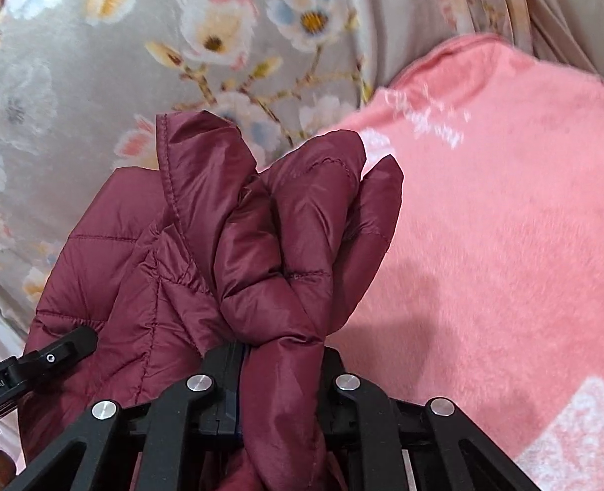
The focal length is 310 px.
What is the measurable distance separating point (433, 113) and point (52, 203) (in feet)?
2.83

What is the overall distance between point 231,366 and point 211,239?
4.1 cm

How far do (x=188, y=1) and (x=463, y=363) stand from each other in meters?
0.68

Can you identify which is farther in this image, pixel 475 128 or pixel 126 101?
pixel 126 101

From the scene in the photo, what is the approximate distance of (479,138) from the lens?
382 mm

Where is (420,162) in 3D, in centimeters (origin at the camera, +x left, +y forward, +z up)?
(-17.7, 42.6, 12.1)

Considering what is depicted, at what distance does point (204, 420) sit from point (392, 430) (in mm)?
46

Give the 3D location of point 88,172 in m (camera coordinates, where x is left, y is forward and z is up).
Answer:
(0.453, 0.540, 0.161)

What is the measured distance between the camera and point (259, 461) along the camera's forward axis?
2.47 inches

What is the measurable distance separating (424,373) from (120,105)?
638mm

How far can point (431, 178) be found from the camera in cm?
38.9

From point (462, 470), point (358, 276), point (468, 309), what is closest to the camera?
point (462, 470)

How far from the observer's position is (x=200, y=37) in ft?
1.55

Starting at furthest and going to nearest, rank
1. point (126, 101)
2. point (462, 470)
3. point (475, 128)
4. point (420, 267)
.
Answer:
point (126, 101), point (475, 128), point (420, 267), point (462, 470)

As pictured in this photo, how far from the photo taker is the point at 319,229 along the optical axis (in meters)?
0.10

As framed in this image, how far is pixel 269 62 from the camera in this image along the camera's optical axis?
54.6 cm

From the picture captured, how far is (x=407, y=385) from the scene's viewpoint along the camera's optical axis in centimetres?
21.9

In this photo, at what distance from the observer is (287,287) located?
3.61 inches

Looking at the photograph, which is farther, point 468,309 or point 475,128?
point 475,128

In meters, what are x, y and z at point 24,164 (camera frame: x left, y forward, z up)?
(0.624, 0.476, 0.189)

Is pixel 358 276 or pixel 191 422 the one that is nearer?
pixel 191 422

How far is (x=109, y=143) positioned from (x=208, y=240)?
0.59 meters

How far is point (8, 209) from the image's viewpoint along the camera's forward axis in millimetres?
526
